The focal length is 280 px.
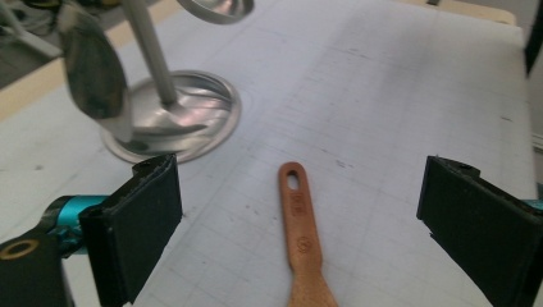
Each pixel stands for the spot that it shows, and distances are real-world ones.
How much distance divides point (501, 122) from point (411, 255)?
0.20 meters

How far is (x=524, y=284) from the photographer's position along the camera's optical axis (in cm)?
6.0

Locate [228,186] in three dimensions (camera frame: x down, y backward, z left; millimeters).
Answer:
(29, -247, 38)

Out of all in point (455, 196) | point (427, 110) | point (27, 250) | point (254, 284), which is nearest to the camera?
point (27, 250)

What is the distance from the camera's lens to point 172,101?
288mm

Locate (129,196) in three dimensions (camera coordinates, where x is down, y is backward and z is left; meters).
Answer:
(0.011, -0.068, 0.035)

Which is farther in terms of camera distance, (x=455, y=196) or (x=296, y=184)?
(x=296, y=184)

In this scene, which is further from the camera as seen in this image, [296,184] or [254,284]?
[296,184]

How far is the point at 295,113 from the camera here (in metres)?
0.30

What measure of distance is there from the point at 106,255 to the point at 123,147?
0.23 meters

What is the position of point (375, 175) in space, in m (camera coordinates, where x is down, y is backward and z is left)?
(0.021, -0.254, -0.095)

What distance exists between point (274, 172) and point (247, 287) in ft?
0.33

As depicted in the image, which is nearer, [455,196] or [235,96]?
[455,196]

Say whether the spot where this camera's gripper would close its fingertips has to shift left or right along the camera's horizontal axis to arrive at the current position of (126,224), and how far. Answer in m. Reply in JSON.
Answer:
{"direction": "left", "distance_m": 0.044}

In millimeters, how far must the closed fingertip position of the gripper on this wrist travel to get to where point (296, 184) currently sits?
135

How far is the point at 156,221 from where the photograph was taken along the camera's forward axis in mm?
79

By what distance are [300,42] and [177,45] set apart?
0.568ft

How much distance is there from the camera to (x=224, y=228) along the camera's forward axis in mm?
222

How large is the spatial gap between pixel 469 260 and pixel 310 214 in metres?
0.15

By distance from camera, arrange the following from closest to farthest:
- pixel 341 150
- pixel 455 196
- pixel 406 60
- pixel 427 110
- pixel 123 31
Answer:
1. pixel 455 196
2. pixel 341 150
3. pixel 427 110
4. pixel 406 60
5. pixel 123 31

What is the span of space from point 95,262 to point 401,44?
43.9 cm

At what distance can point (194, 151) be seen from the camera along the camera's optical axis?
0.27 meters

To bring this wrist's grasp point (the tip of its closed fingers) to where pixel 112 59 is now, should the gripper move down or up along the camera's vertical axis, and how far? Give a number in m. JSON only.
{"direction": "up", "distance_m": 0.074}

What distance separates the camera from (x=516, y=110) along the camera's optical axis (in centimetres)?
30.9

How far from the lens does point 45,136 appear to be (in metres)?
0.28

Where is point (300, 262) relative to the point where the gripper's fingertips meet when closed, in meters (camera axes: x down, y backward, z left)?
(0.071, -0.085, -0.011)

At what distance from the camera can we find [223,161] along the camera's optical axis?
0.864 feet
